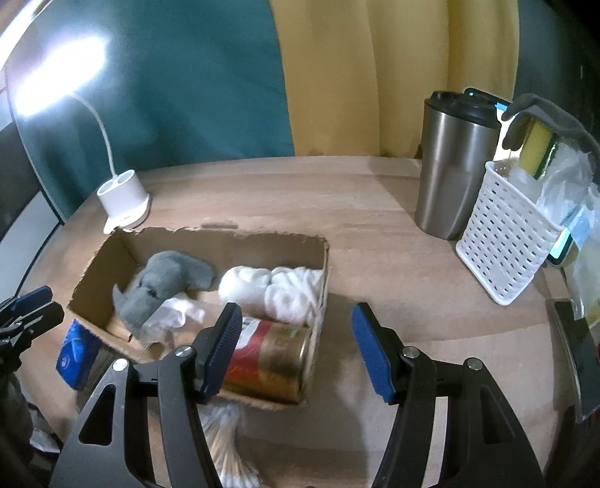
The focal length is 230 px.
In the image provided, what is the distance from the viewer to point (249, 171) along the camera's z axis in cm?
40.5

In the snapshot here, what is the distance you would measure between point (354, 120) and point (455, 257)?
0.891 ft

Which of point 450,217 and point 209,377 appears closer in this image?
point 209,377

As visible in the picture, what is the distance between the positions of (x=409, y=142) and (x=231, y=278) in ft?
1.302

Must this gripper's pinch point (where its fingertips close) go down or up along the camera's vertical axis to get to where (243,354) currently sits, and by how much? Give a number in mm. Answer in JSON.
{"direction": "down", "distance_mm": 28}

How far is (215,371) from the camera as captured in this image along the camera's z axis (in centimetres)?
7.3

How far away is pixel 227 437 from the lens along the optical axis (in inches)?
4.47

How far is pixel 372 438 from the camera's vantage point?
0.121 m

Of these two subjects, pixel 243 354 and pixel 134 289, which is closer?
pixel 243 354

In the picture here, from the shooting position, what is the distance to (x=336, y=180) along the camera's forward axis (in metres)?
0.353

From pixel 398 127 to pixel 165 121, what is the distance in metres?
0.460

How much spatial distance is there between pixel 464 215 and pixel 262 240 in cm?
21.5

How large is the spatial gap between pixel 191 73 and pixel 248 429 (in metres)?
0.499

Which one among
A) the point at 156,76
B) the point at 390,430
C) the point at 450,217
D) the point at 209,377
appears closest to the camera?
the point at 209,377

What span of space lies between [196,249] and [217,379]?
15.9 cm

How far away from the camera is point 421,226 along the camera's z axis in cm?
25.6

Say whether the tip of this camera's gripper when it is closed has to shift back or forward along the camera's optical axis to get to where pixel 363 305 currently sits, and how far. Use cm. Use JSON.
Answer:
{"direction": "back", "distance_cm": 2.1}

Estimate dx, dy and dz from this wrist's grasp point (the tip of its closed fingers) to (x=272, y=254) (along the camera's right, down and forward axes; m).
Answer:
(-0.022, -0.030, 0.061)

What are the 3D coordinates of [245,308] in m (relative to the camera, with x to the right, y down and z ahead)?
(-0.041, 0.048, 0.172)

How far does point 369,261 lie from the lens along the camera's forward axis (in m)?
0.236

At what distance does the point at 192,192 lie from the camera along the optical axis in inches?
14.92

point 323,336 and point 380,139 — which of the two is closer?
point 323,336

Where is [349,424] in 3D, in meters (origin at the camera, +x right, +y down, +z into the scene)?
(0.039, 0.133, 0.132)

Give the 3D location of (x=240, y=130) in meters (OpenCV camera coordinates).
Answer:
(-0.108, -0.220, 0.391)

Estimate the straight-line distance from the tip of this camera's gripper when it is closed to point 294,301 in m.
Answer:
0.042

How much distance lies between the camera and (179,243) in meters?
0.208

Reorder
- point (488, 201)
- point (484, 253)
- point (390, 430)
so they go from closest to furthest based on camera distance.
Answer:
point (390, 430) < point (488, 201) < point (484, 253)
